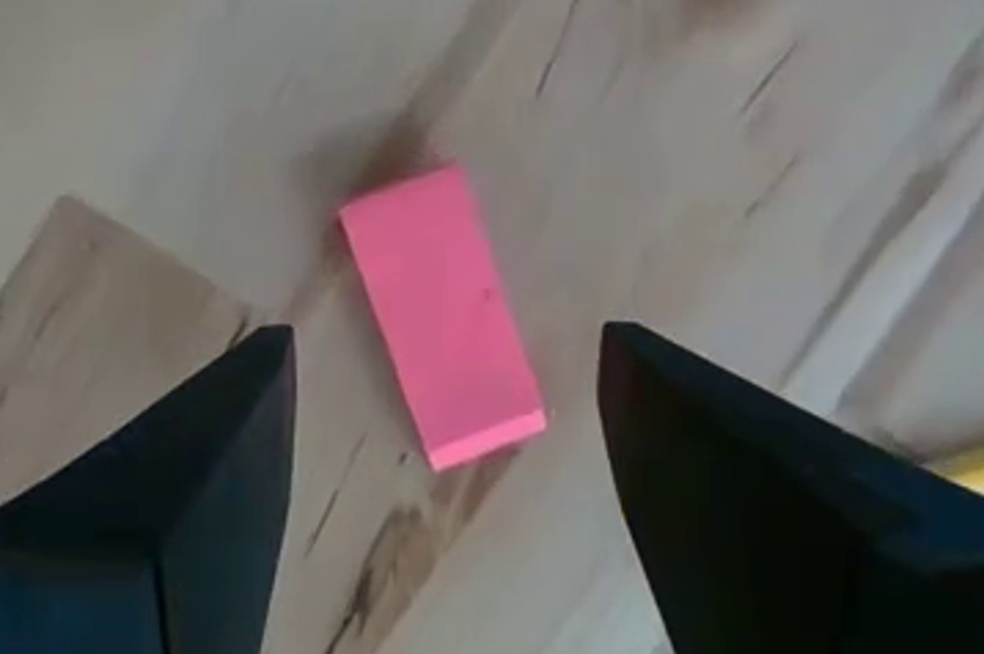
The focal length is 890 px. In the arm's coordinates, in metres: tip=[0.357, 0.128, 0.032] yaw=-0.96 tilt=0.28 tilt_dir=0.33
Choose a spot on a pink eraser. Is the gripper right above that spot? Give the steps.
Pink eraser: pixel (416, 232)
Going straight down, the gripper lands at: (418, 304)
Offset right in the picture ≈ -0.001 m
Offset up in the picture ≈ 0.013 m
Picture right, in the arm's axes = (cos(yaw), sin(yaw)) = (cos(-0.96), sin(-0.96)) = (0.574, -0.819)
Picture up, in the arm's axes = (-sin(yaw), cos(yaw)) = (0.819, 0.574)
Move = offset right × picture right + offset up × picture up = -0.001 × (0.574, -0.819) + 0.013 × (0.819, 0.574) = (0.010, 0.008) m
Target = tip + move = (0.357, 0.128) + (0.010, 0.008) = (0.367, 0.136) m
Length of the move = √(0.010² + 0.008²) = 0.013 m
Lined up (within 0.02 m)? 0.013 < 0.02, so yes
